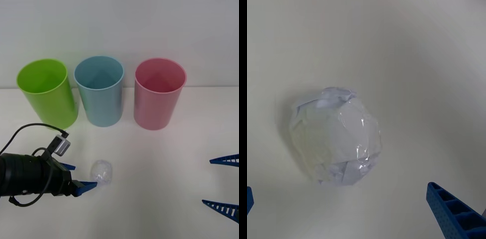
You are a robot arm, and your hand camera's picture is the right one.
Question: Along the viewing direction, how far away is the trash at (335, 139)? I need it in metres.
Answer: 0.162m

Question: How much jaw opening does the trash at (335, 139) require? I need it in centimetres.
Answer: 6.6cm

